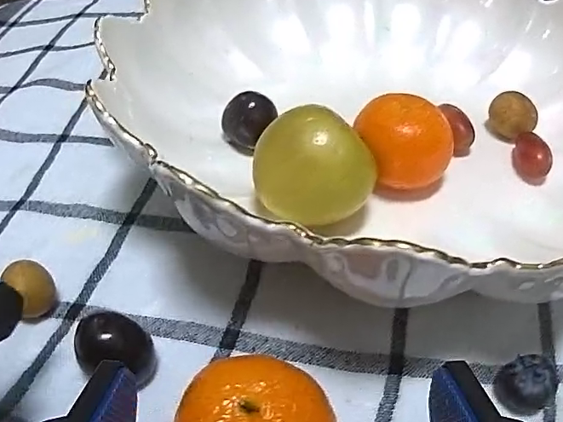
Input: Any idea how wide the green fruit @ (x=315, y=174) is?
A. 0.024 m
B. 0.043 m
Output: B
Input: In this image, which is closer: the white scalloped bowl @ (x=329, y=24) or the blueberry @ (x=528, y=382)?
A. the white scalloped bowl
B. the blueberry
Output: B
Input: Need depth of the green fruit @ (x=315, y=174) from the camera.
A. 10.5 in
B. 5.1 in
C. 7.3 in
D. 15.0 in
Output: C
